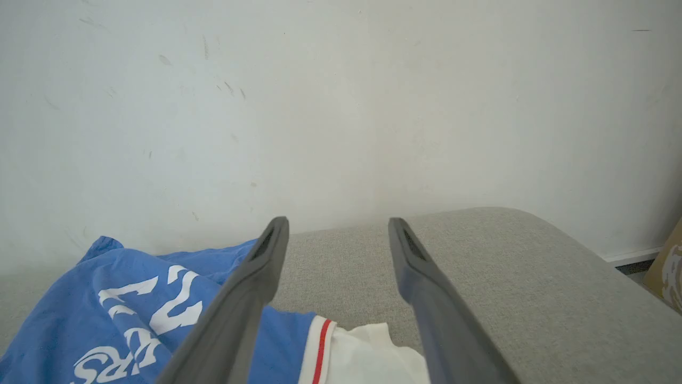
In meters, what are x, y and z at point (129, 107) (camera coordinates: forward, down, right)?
(0.393, -0.129, -0.316)

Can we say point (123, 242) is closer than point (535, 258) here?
No

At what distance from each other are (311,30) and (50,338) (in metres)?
0.45

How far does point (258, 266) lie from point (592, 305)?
29.6 centimetres

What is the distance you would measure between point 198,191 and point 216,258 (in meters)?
0.18

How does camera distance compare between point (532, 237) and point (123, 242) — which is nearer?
point (532, 237)

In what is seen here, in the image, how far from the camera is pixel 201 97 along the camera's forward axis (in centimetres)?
39.0

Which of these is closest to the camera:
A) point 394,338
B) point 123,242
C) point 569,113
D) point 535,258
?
point 394,338

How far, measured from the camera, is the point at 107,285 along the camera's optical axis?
0.976ft

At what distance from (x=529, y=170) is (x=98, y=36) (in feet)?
2.33

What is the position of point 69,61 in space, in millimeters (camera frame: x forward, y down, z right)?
(359, -188, -385)

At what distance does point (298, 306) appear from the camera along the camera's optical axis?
10.10 inches

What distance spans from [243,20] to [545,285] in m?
0.47

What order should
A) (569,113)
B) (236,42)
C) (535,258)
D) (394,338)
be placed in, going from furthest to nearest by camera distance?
1. (569,113)
2. (236,42)
3. (535,258)
4. (394,338)

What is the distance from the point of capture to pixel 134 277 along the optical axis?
0.31 metres

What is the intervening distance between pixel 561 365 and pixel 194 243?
1.824 feet

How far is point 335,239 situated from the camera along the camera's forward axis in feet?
1.18

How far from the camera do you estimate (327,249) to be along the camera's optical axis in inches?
13.48

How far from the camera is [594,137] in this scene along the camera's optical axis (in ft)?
1.48

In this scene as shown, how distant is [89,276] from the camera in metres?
0.32

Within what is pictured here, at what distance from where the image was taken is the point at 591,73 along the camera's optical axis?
40.0 centimetres

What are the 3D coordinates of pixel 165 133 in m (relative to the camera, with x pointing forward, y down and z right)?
(0.414, -0.093, -0.273)

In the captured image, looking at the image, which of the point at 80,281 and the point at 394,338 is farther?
the point at 80,281
